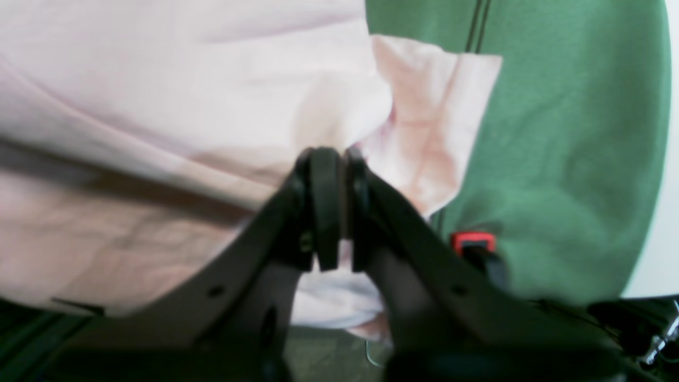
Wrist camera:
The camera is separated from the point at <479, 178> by 195 mm.
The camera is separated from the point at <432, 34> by 179 mm.
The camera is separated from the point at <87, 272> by 147 mm.
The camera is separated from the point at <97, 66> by 128 mm.
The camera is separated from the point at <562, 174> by 210 mm.
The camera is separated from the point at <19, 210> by 140 mm.
